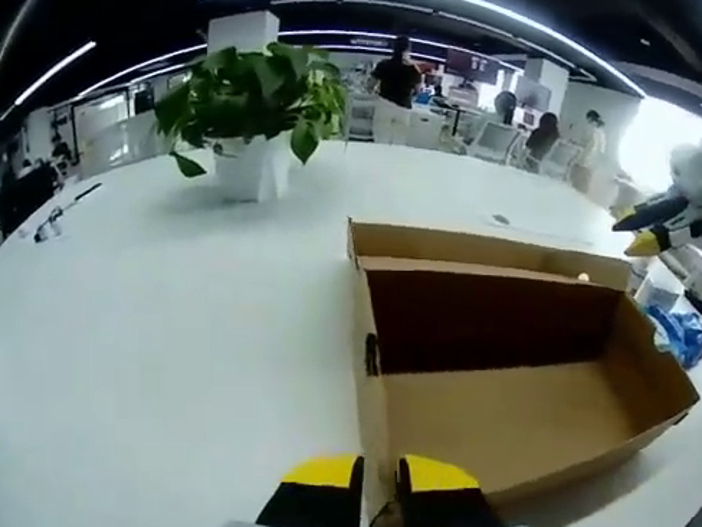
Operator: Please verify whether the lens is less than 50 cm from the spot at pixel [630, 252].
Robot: Yes
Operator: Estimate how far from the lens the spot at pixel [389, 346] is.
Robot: 24.5 cm
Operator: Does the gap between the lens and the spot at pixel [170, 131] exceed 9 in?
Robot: Yes
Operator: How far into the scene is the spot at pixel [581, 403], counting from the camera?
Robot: 21.0 cm
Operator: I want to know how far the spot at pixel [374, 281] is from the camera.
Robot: 21.5 cm
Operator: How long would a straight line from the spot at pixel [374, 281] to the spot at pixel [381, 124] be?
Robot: 274.1 cm
